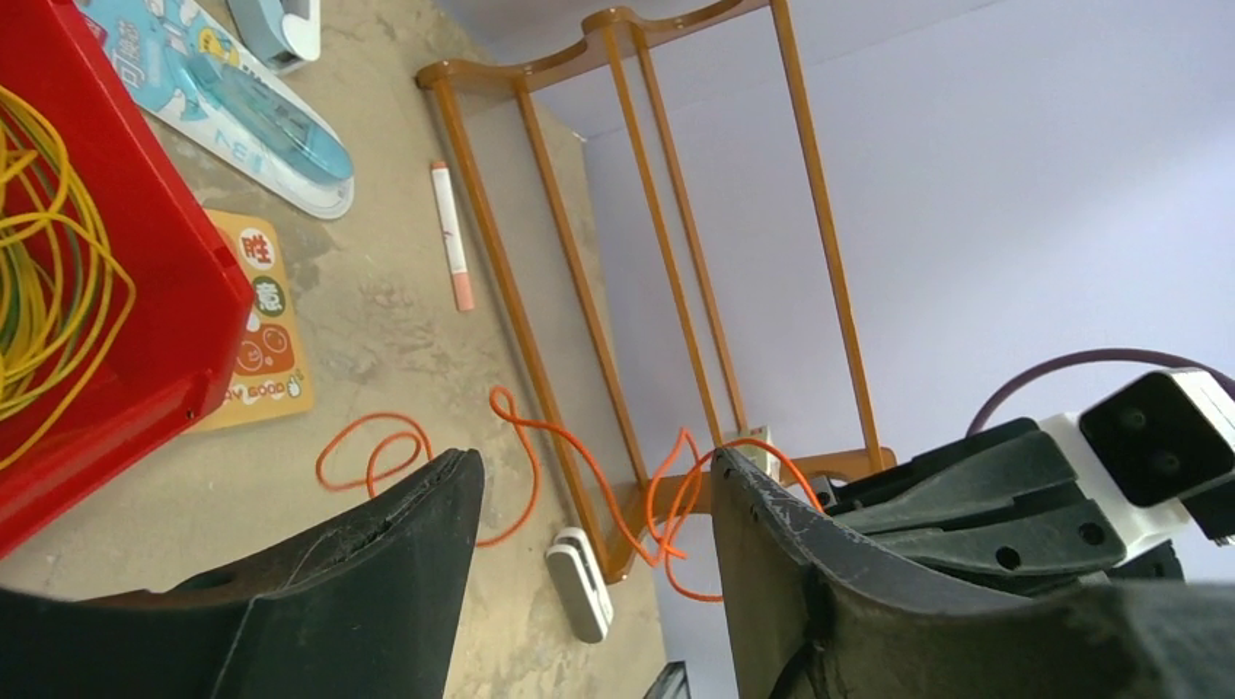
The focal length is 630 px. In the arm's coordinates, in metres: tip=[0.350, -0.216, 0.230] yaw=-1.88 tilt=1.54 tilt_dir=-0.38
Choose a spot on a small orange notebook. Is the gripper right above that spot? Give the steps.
Small orange notebook: pixel (271, 385)
Spot straight below the gripper: (21, 580)
Gap right in the image ≈ 0.047 m
Gap up in the image ≈ 0.109 m
Image right, in the arm's axes = (cos(yaw), sin(yaw)) = (cos(-1.88), sin(-1.88)) = (-0.304, -0.953)
Image up, in the arm's axes = (-sin(yaw), cos(yaw)) = (0.953, -0.304)
Move = gap right · image right + gap up · image up = 0.047 · (-0.304, -0.953) + 0.109 · (0.953, -0.304) = (0.090, -0.078) m
New position = tip + move = (0.350, -0.216) + (0.090, -0.078) = (0.440, -0.294) m
Length of the move = √(0.090² + (-0.078)²) = 0.119 m
Lined up (within 0.02 m)? 0.119 ≥ 0.02, so no
